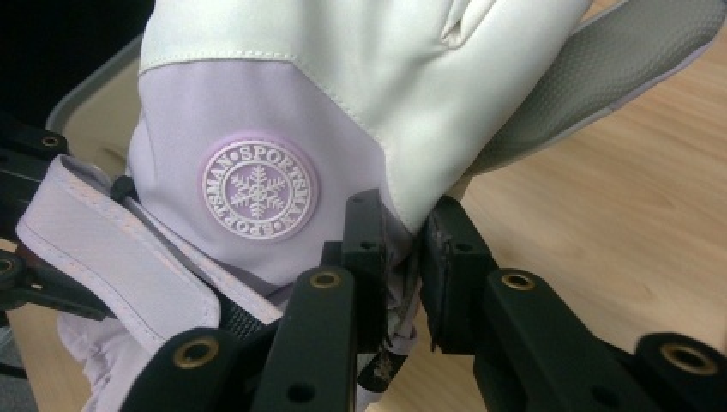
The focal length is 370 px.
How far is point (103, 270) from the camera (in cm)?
11.4
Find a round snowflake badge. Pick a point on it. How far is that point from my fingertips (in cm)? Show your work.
Where the fingertips would meet: pixel (392, 227), depth ≈ 11.2 cm
Round snowflake badge: pixel (258, 177), depth ≈ 8.8 cm
Ahead = object depth − fingertip depth = 8.8 − 11.2 = -2.4 cm
Right of the fingertips ≈ -3.4 cm
Down from the fingertips ≈ -1.3 cm
Distance = √(ahead² + right² + down²) = √((-2.4)² + (-3.4)² + (-1.3)²) = 4.4 cm
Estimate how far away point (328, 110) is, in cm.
8.6
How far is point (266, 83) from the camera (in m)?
0.081
